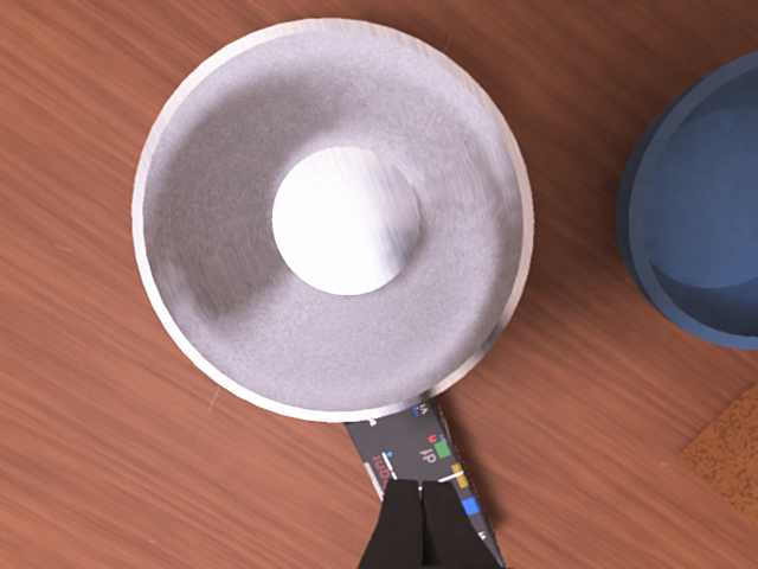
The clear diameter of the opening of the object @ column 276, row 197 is 10.5 cm.
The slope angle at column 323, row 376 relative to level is 66 deg.
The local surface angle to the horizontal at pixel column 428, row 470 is 0 deg.
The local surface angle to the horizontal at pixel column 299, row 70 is 66 deg.
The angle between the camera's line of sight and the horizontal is 77 deg.
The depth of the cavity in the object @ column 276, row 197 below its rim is 4.8 cm.
